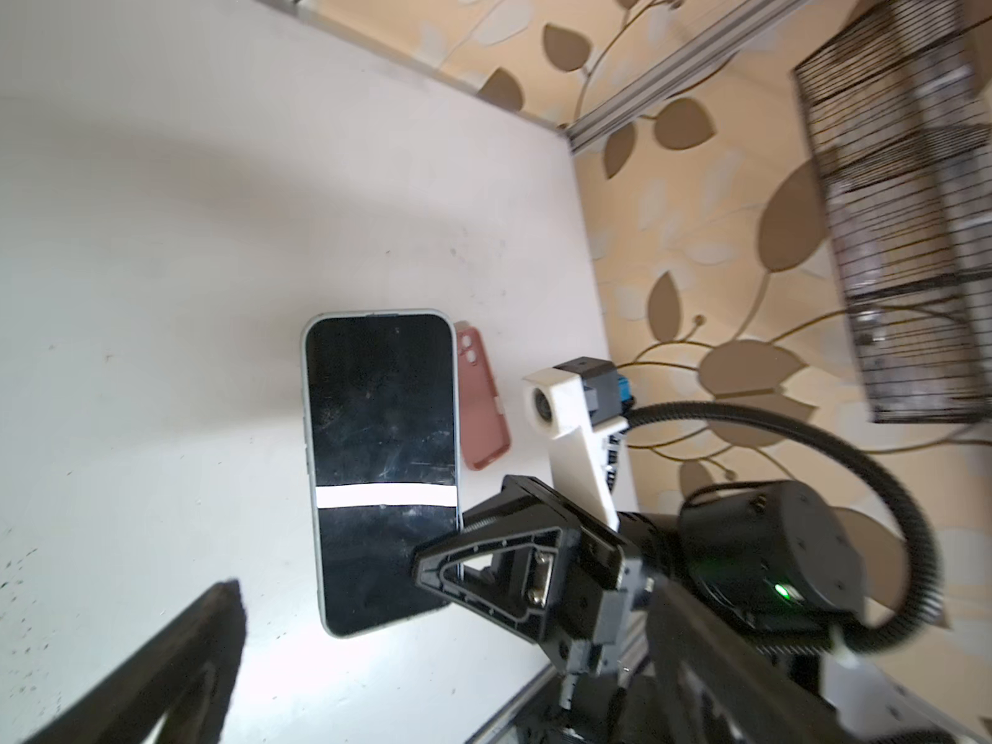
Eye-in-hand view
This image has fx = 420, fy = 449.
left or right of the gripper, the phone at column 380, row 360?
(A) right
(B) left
(B)
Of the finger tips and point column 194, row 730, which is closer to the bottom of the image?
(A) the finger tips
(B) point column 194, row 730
(B)
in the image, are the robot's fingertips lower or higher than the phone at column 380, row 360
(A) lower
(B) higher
(A)
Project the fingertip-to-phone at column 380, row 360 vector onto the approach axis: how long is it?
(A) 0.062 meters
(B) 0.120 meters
(B)
